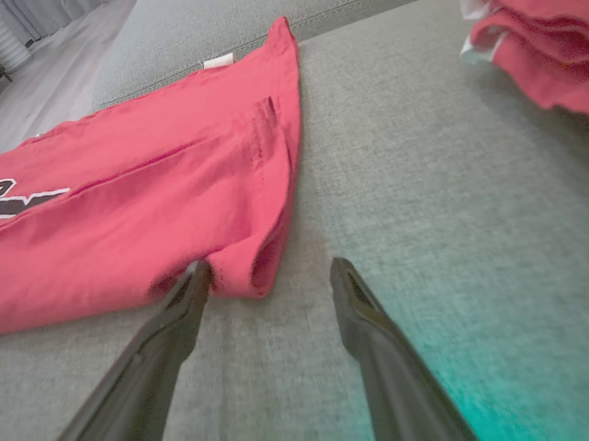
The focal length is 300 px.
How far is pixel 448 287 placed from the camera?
0.092 m

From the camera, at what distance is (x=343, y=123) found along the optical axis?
15.0 cm

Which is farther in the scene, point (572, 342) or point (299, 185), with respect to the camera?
point (299, 185)

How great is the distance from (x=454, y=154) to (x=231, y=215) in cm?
8.9

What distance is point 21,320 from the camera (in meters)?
0.115

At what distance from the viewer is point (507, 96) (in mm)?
135

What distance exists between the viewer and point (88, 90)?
144.1cm

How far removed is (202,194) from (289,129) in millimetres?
53

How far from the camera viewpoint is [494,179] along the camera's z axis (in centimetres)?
11.1

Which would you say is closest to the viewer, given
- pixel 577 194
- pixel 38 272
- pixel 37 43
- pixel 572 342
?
pixel 572 342

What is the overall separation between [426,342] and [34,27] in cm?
417.1

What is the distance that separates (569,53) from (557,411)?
0.102 meters

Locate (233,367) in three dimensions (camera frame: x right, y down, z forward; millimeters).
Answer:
(-19, 47, 91)

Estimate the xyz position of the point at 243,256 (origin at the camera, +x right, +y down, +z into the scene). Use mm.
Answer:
(-17, 12, 99)

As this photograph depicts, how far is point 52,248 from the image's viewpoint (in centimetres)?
13.5

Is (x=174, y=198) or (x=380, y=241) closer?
(x=380, y=241)

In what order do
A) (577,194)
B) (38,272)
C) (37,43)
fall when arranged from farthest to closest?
(37,43) > (38,272) > (577,194)

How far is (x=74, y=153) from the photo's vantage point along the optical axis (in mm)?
209

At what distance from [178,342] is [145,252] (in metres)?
0.055

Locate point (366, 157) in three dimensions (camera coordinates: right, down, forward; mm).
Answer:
(30, -26, 132)

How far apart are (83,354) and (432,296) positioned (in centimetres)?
12.6

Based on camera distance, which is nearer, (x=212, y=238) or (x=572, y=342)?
(x=572, y=342)

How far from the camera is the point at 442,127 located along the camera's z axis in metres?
0.133
